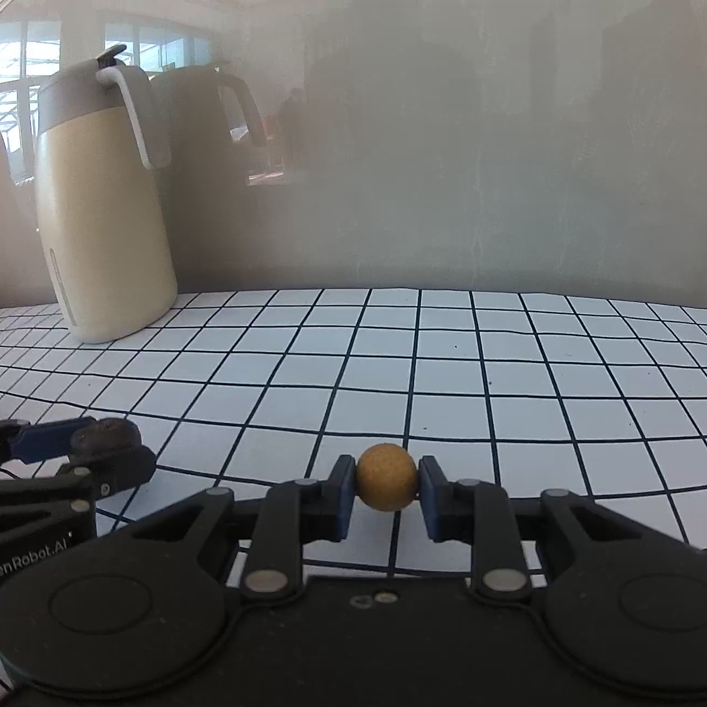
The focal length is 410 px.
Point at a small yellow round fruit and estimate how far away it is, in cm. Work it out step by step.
Position in the image: (386, 477)
Edge pixels: (386, 443), (386, 511)
Apparent size = 511 - 443 = 68 px
True size ≈ 2.3 cm
Depth = focal length · true size / apparent size = 410 · 2.3 / 68 = 13.9 cm
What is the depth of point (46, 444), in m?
0.146
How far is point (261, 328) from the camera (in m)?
0.324
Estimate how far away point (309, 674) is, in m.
0.039
